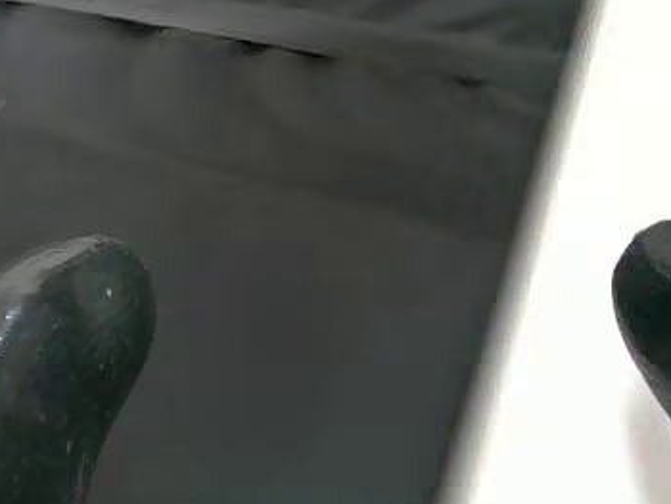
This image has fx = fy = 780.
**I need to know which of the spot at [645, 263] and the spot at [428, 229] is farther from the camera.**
The spot at [428, 229]

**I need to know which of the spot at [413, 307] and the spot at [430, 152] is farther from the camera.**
The spot at [430, 152]

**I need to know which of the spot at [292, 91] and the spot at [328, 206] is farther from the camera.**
The spot at [292, 91]

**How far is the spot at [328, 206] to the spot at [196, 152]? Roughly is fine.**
Approx. 40 millimetres

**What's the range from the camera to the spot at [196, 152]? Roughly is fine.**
Approx. 201 millimetres

